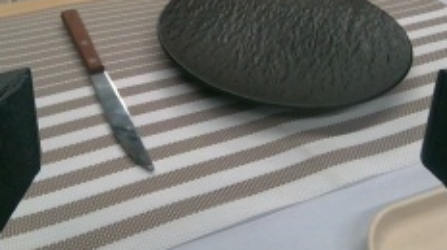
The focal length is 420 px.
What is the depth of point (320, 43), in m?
0.362
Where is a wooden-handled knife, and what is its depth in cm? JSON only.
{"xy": [108, 87], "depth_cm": 31.5}
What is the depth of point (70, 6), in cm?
43.0
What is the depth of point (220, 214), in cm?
23.3
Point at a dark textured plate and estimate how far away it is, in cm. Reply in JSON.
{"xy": [284, 37], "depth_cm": 37.0}
